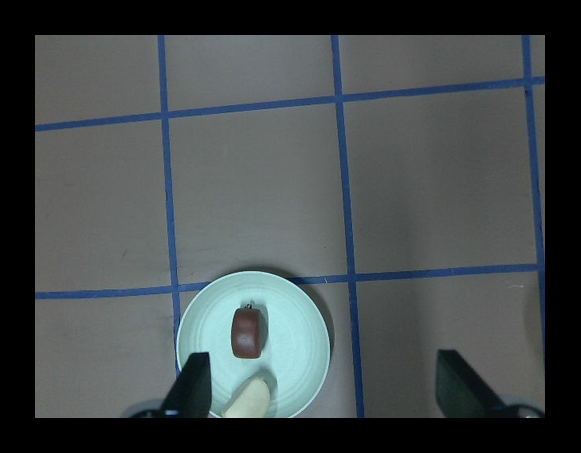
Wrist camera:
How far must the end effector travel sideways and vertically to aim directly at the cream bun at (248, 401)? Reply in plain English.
0.067 m to the left and 0.190 m down to line up with the cream bun at (248, 401).
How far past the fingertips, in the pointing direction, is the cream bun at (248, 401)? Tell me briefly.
Around 0.282 m to go.
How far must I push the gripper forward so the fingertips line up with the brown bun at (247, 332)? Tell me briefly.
The brown bun at (247, 332): 0.293 m.
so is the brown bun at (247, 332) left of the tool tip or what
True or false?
true
